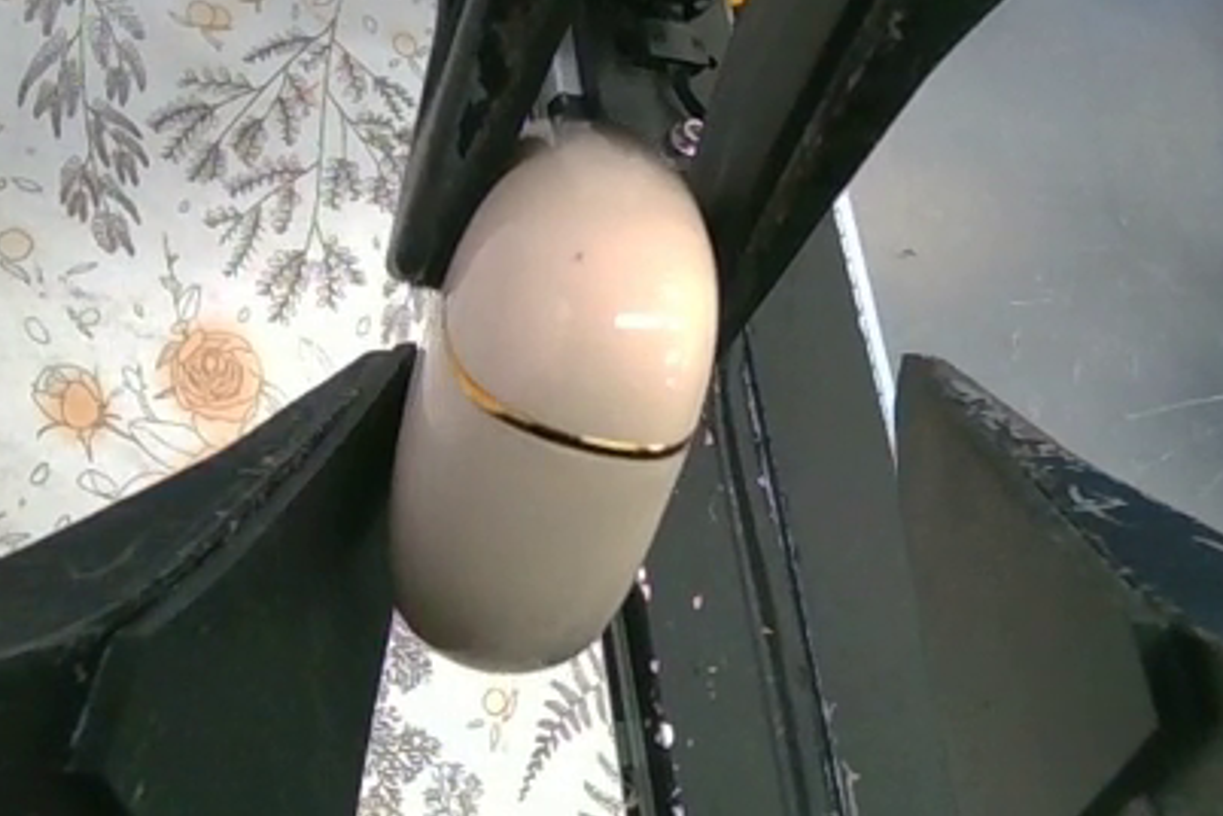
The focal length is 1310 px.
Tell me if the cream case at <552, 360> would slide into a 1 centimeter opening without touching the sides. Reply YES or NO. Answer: NO
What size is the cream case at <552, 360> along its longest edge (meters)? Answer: I make the cream case at <552, 360> about 0.046 meters.
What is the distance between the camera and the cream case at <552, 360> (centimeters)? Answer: The camera is 10.0 centimeters from the cream case at <552, 360>.
